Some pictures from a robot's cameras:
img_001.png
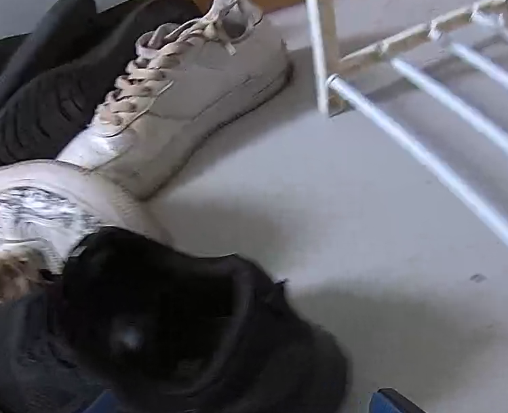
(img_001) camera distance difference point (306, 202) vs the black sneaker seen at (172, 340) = 0.12 metres
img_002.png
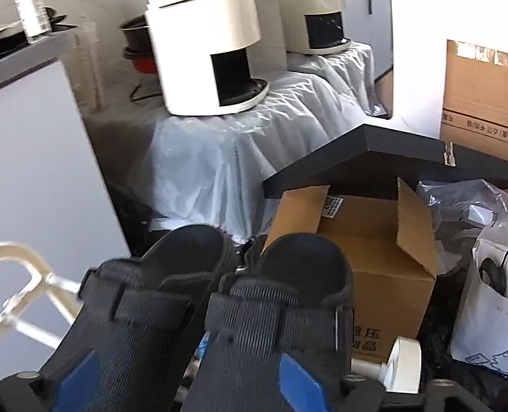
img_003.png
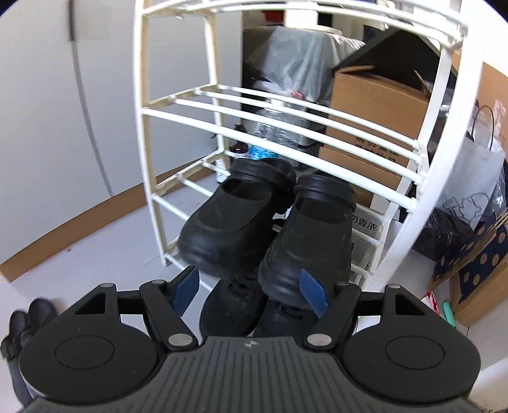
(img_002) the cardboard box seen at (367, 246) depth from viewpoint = 0.61 metres
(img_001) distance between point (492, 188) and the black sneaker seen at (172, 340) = 0.27 metres
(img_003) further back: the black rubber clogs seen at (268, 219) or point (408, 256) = Point (408, 256)
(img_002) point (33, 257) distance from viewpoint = 0.41 metres
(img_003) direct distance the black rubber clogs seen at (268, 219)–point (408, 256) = 0.55 metres
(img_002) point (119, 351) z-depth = 0.25 metres
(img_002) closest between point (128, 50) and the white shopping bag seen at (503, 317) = The white shopping bag seen at (503, 317)
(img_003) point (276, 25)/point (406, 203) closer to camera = Point (406, 203)
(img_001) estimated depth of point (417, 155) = 0.38 metres
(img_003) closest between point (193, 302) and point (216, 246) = Point (216, 246)
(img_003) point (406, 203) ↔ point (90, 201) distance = 0.70 metres
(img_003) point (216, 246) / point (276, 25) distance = 0.91 metres
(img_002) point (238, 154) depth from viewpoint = 0.75 metres
